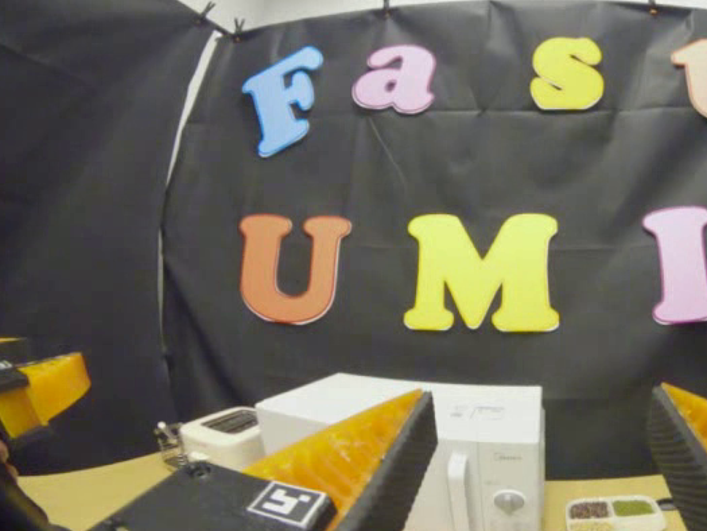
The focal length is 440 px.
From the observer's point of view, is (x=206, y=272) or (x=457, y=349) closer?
(x=457, y=349)

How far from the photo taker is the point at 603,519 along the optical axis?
1.662ft

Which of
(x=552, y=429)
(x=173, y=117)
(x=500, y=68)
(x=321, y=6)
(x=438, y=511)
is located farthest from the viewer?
(x=321, y=6)

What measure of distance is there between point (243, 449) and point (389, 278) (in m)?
0.57

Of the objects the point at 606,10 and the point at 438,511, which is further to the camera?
the point at 606,10

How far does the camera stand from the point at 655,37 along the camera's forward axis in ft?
2.60

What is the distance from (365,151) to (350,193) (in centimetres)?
12.9

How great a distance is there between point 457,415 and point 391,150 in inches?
29.90

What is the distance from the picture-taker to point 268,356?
107.4 cm

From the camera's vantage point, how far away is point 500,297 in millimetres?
930

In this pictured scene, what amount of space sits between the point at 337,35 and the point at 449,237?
75.4 cm

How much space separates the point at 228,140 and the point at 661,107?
115.3 centimetres

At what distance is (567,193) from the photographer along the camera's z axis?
0.89 metres

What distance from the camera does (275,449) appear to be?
0.60 meters

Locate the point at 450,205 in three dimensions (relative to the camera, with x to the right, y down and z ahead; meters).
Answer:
(0.232, -0.164, 1.007)

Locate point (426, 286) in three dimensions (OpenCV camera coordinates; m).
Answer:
(0.169, 0.055, 0.998)

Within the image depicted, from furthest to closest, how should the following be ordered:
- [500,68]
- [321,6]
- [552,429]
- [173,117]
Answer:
[321,6] → [173,117] → [500,68] → [552,429]

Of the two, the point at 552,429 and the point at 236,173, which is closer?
the point at 552,429

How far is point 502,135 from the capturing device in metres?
0.96

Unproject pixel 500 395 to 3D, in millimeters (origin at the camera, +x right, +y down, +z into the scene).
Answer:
(237, 262, 687)

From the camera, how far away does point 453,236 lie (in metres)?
0.99

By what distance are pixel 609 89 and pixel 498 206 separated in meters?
0.46

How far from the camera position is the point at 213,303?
42.91 inches
